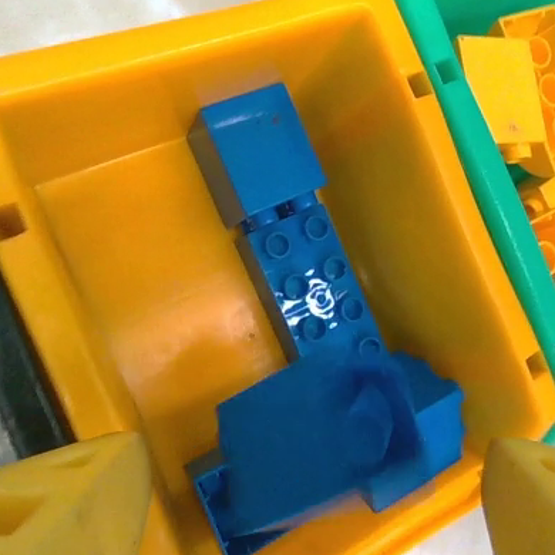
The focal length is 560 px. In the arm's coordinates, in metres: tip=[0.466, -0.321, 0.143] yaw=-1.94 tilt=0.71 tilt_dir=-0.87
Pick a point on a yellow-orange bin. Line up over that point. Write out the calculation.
Yellow-orange bin: pixel (140, 305)
Going straight down, the gripper lands at: (191, 400)
Gap right in the picture ≈ -0.019 m
Gap up in the picture ≈ 0.033 m
Picture right, in the arm's axes = (cos(yaw), sin(yaw)) = (cos(-1.94), sin(-1.94)) = (-0.361, -0.933)
Picture up, in the arm's axes = (-sin(yaw), cos(yaw)) = (0.933, -0.361)
Move = gap right * picture right + gap up * picture up = -0.019 * (-0.361, -0.933) + 0.033 * (0.933, -0.361) = (0.038, 0.006) m
Target = tip + move = (0.466, -0.321) + (0.038, 0.006) = (0.504, -0.315) m
Distance to move = sqrt(0.038^2 + 0.006^2) = 0.038 m
Already lined up (within 0.02 m)? 0.038 >= 0.02, so no
